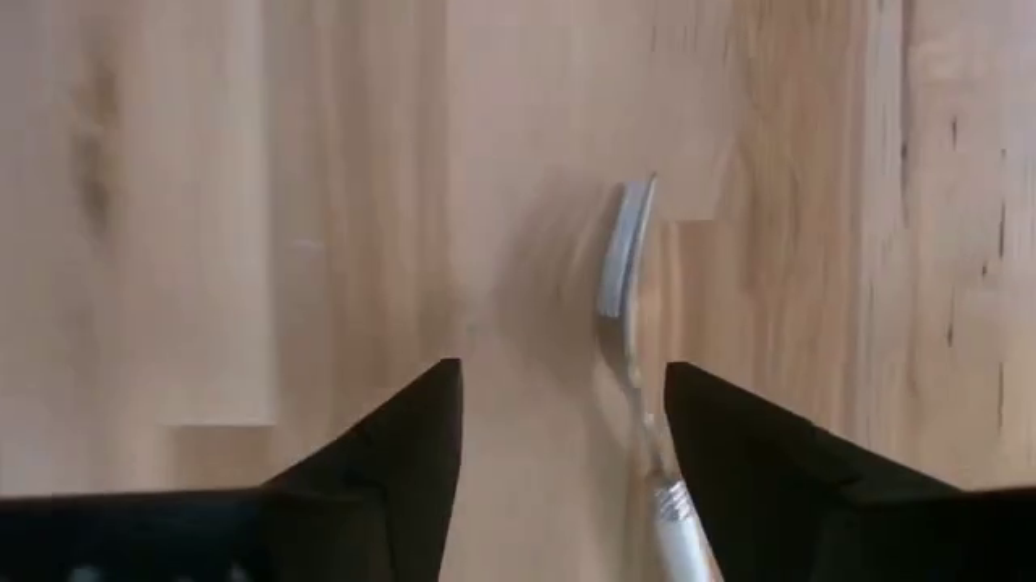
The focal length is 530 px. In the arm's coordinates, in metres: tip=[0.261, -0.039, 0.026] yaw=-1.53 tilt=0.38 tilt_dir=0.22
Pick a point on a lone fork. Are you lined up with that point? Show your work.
Lone fork: at (620, 272)
Going straight down, the gripper lands at: (575, 358)
Gap right in the picture: about 0.012 m
Gap up in the picture: about 0.025 m
Picture right, in the arm's axes = (cos(yaw), sin(yaw)) = (cos(-1.53), sin(-1.53)) = (0.041, -0.999)
Picture up, in the arm's axes = (-sin(yaw), cos(yaw)) = (0.999, 0.041)
Move = gap right * picture right + gap up * picture up = 0.012 * (0.041, -0.999) + 0.025 * (0.999, 0.041) = (0.025, -0.011) m
New position = tip + move = (0.261, -0.039) + (0.025, -0.011) = (0.286, -0.050) m
Distance to move = sqrt(0.025^2 + (-0.011)^2) = 0.027 m
Lined up (within 0.02 m)? 0.027 >= 0.02, so no
